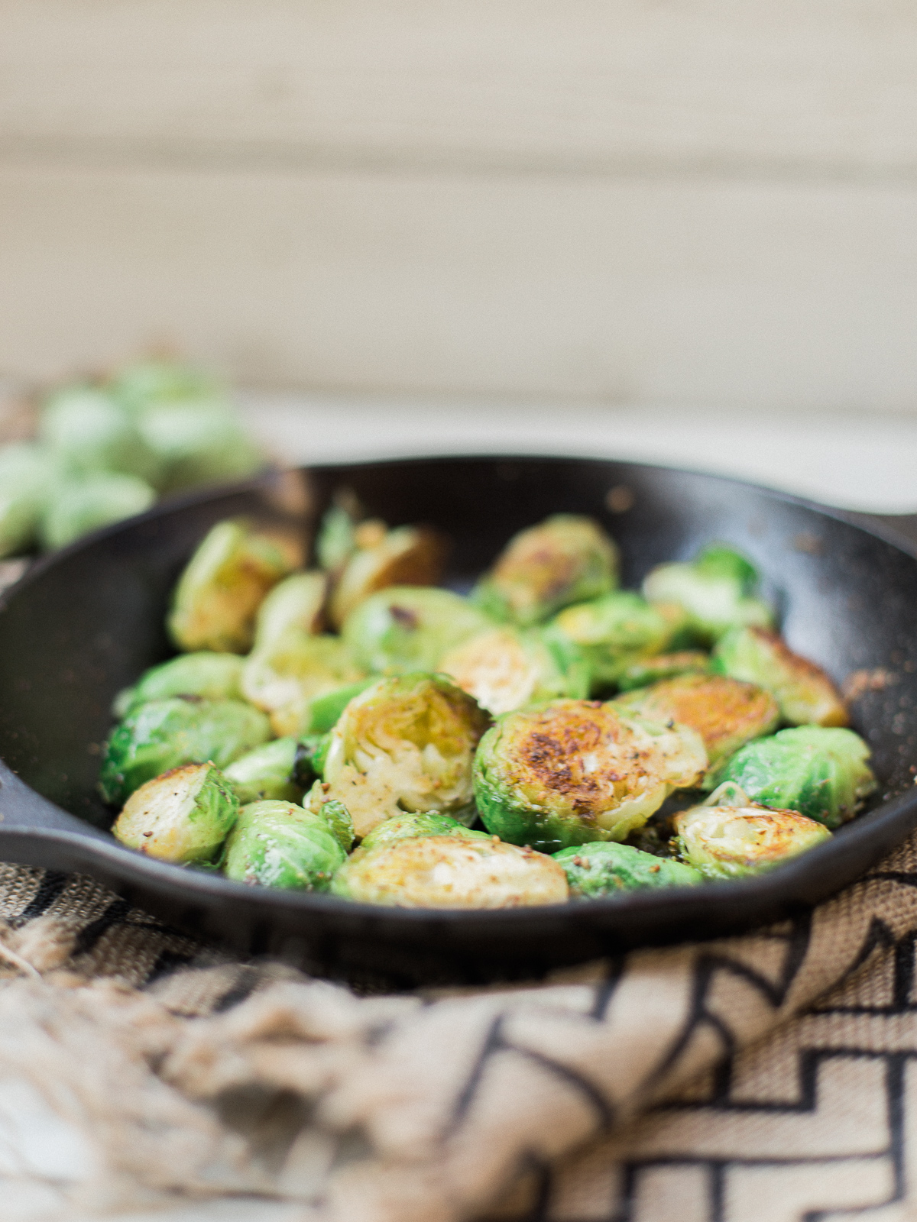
Input: How far away from the viewer does the brussels sprout near <452, 875> sit? Report lengths in metres.
Output: 0.252 m
Input: Need to know how long the brussels sprout near <452, 875> is before moving on. Report lengths in metres.
Output: 0.041 m
